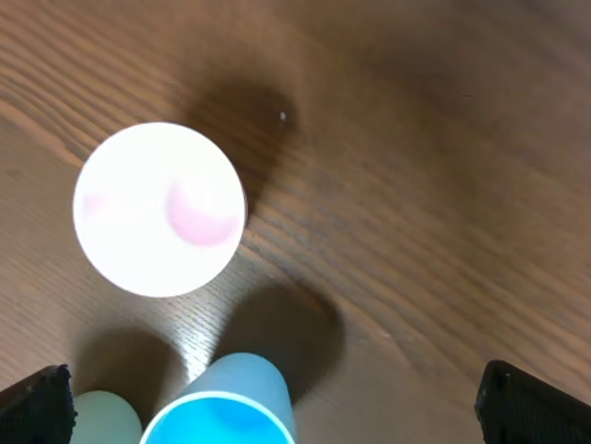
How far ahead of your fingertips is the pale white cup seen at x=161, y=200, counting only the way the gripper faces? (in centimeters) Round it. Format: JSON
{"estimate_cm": 17}
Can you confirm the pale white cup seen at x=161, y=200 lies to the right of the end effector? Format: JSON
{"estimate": false}
